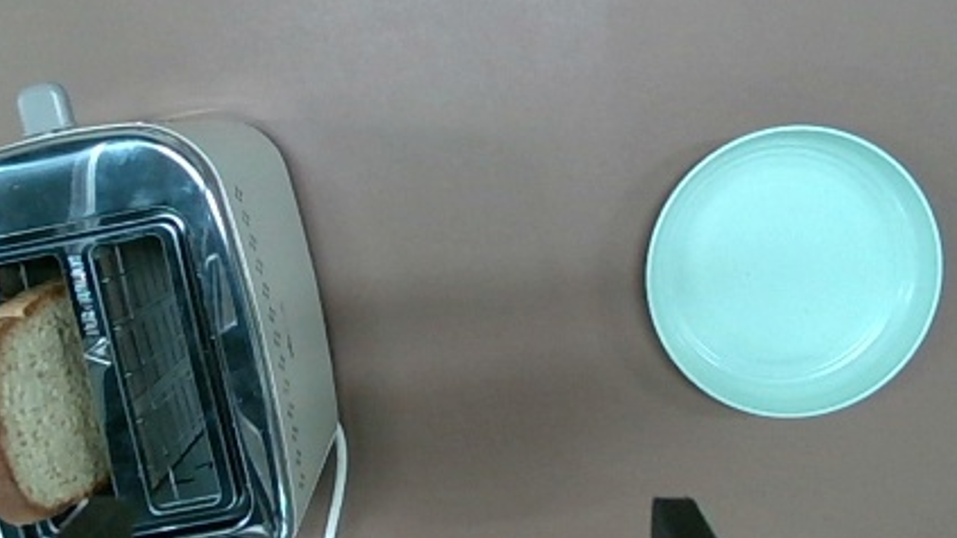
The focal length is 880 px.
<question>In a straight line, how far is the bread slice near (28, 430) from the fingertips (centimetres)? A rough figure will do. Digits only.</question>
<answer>31</answer>
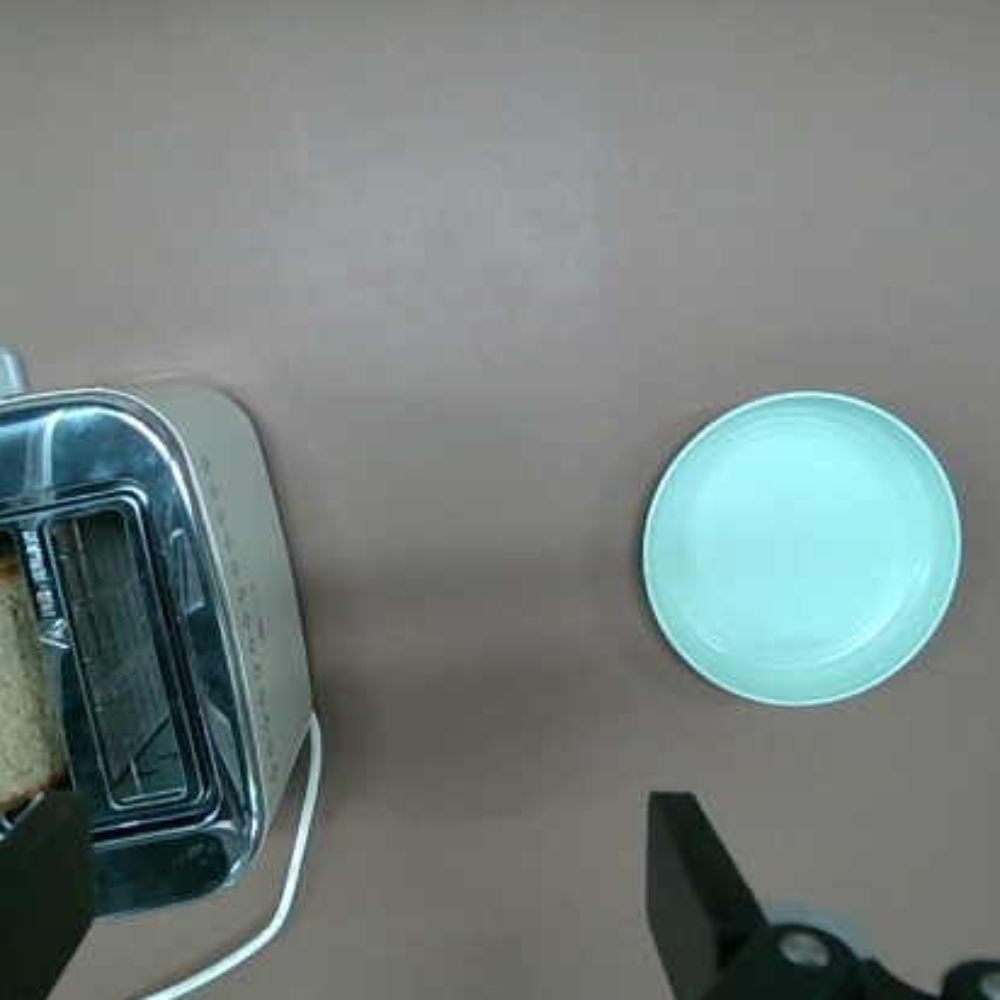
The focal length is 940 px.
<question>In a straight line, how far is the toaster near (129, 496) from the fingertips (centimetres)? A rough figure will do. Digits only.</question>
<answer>29</answer>
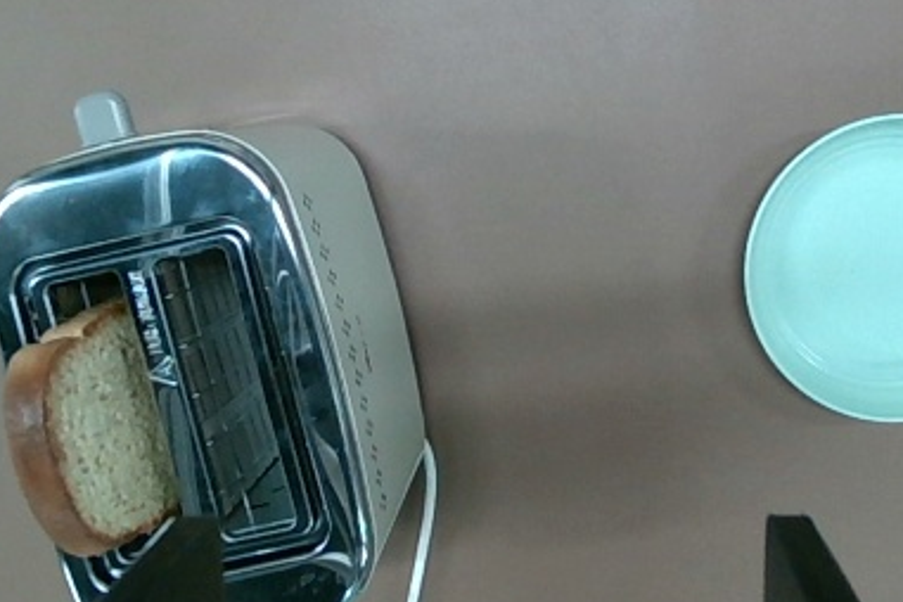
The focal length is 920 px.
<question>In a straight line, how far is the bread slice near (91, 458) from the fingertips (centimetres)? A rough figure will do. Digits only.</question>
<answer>32</answer>
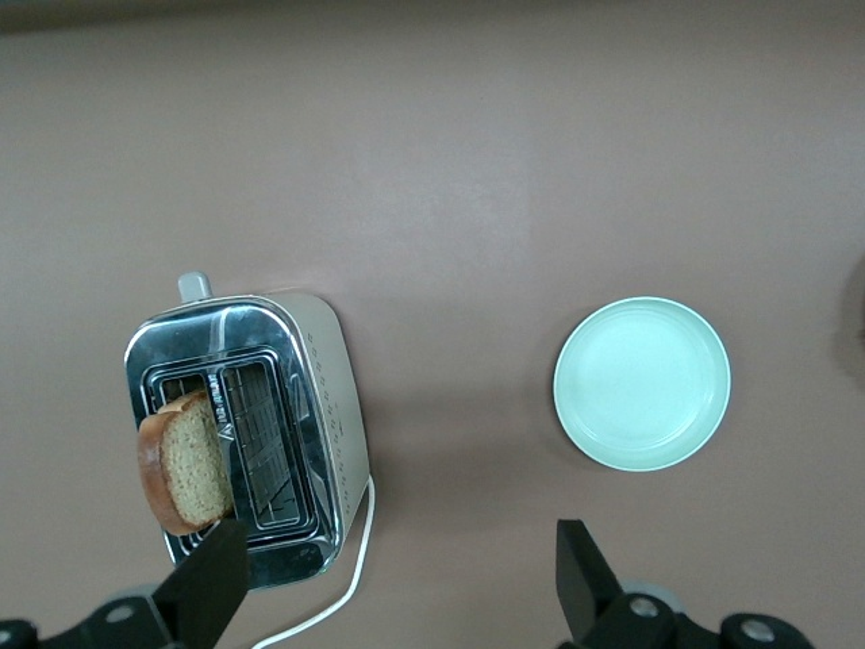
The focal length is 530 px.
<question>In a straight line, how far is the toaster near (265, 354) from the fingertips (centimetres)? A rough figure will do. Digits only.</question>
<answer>29</answer>
